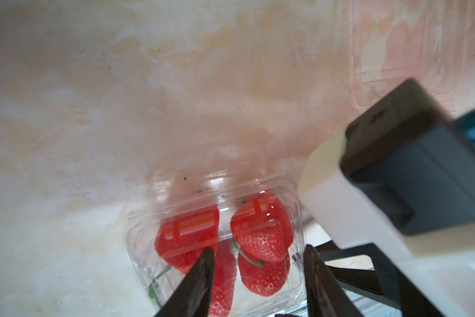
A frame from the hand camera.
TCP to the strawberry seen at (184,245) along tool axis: 0.3 inches
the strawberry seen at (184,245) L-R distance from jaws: left by 1.6 inches
